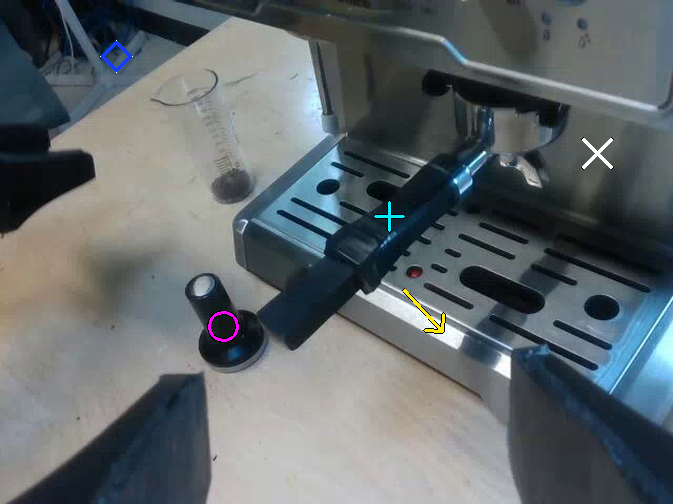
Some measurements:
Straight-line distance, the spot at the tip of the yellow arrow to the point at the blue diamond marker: 2.48 m.
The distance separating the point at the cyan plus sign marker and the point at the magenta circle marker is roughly 0.19 m.
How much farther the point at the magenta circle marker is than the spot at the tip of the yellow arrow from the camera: 0.06 m.
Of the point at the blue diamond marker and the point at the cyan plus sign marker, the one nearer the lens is the point at the cyan plus sign marker.
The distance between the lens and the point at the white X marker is 0.38 m.
